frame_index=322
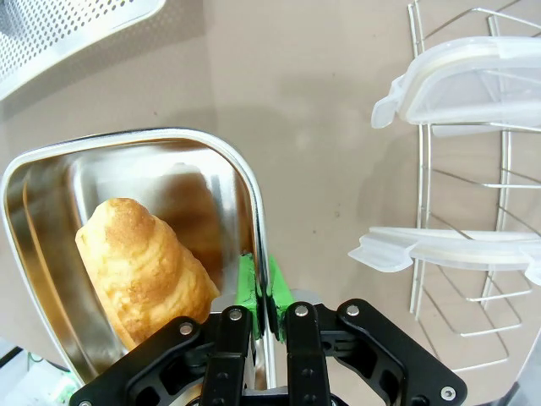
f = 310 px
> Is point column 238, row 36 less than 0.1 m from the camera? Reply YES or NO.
NO
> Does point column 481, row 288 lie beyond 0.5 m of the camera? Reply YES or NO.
NO
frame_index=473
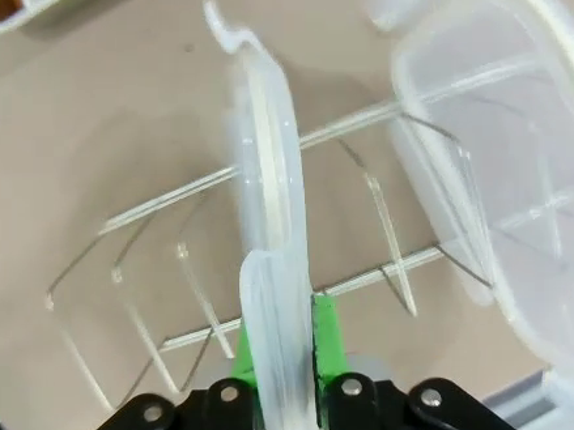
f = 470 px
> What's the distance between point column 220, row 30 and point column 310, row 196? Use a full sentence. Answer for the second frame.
The distance from point column 220, row 30 to point column 310, row 196 is 0.110 m.
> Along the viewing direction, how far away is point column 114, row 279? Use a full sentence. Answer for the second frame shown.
The z-distance from the camera to point column 114, row 279 is 0.287 m.
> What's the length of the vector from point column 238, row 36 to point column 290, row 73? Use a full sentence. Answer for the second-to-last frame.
As the crow flies, point column 238, row 36 to point column 290, row 73 is 0.062 m.
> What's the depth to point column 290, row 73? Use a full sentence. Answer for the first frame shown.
The range from the camera to point column 290, row 73 is 0.250 m.
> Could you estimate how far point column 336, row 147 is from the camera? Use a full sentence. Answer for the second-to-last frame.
The z-distance from the camera to point column 336, row 147 is 0.255 m.
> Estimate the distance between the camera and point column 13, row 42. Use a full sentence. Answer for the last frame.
The distance between the lens and point column 13, row 42 is 0.268 m.
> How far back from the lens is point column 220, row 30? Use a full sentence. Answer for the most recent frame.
The image puts point column 220, row 30 at a depth of 0.260 m.
